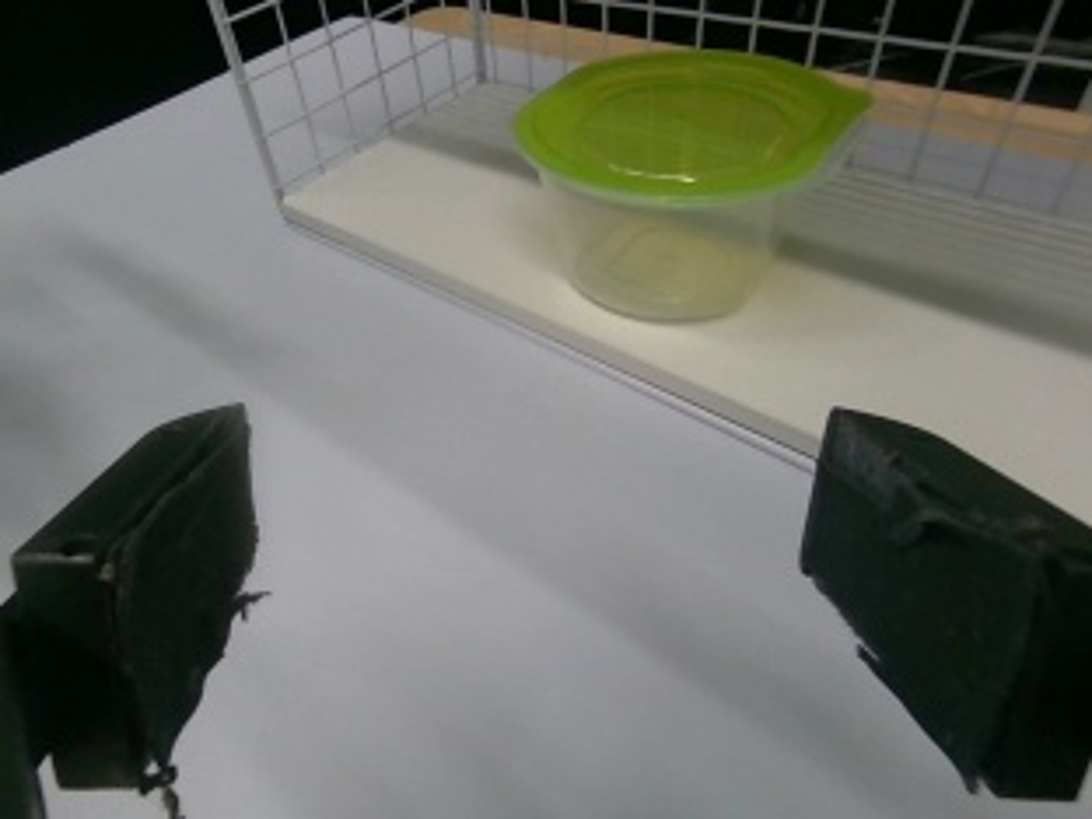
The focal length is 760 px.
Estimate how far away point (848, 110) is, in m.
0.237
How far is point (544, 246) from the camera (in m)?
0.317
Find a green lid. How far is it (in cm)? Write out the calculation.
Position in the image: (687, 127)
Edge pixels: (516, 117), (844, 134)
Span in pixels = √((844 - 516)² + (134 - 117)²) = 328 px
Physical span ≈ 10.4 cm
Distance from the camera = focal length × physical span / span in pixels = 760 × 10.4 / 328 = 24.1 cm
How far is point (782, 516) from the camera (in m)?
0.227
